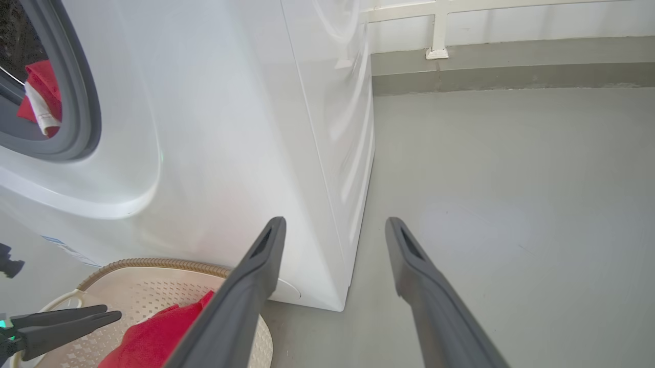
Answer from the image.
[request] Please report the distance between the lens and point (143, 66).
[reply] 14.0 cm
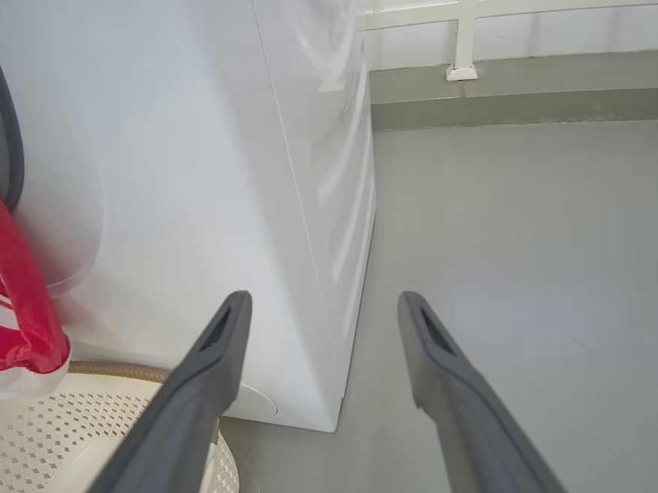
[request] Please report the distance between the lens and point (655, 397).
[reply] 39.1 cm
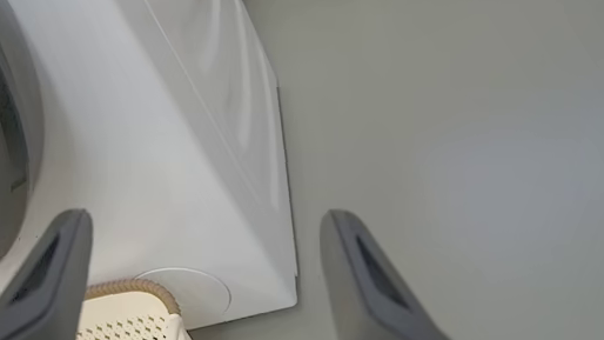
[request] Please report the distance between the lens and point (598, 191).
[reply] 60.9 cm
